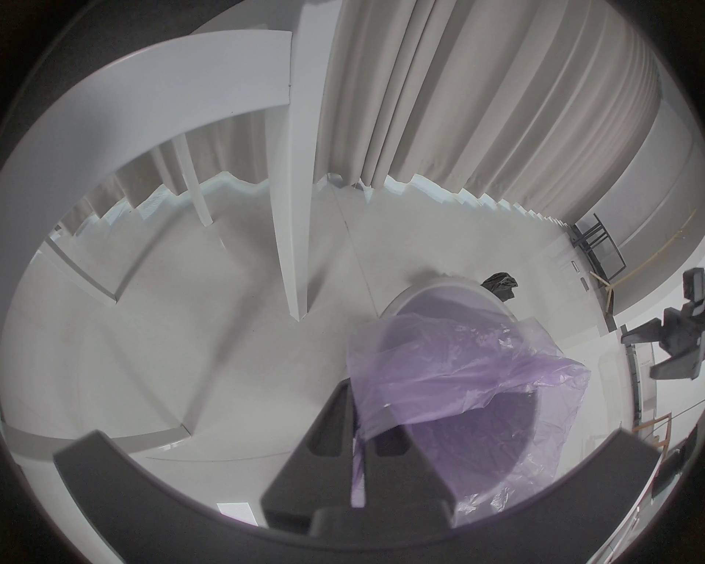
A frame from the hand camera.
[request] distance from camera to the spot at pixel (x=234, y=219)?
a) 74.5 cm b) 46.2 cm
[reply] b
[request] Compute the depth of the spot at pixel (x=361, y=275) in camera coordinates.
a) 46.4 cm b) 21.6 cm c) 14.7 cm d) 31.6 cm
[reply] a
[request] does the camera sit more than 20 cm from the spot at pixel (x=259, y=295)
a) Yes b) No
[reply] a
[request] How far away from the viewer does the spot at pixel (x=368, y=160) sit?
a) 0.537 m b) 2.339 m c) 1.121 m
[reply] a
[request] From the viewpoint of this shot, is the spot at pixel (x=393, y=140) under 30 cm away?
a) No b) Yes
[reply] a
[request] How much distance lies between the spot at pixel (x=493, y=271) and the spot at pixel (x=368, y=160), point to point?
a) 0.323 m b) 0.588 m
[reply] b
